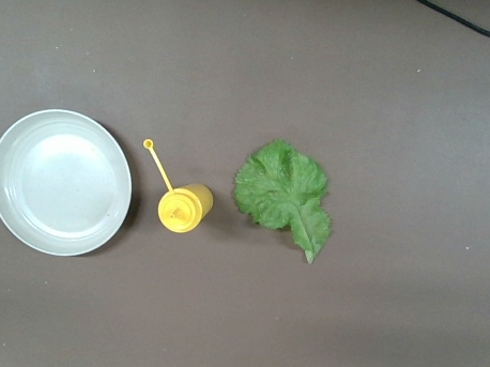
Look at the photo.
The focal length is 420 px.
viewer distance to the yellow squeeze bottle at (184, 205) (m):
0.432
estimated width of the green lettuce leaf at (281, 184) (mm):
144
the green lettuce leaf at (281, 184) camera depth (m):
0.559
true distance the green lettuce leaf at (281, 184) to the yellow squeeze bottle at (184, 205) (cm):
17.8
